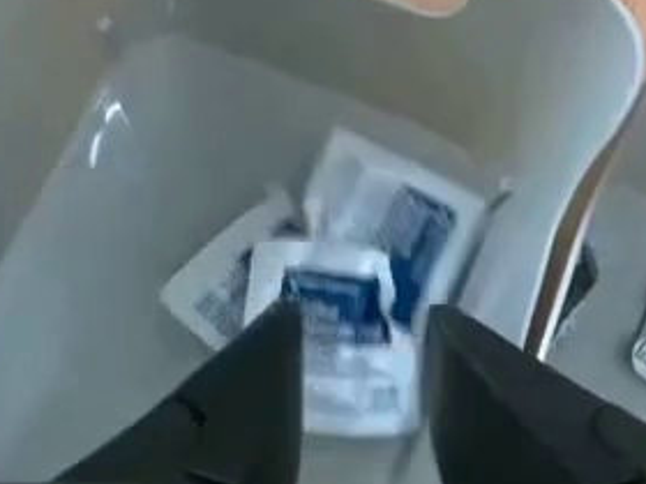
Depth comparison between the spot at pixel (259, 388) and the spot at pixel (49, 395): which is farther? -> the spot at pixel (49, 395)
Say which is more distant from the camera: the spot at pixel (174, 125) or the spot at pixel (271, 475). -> the spot at pixel (174, 125)
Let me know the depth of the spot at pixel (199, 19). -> 0.220 meters
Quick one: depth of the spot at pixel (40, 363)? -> 0.199 meters
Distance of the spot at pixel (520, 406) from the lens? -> 0.075 meters
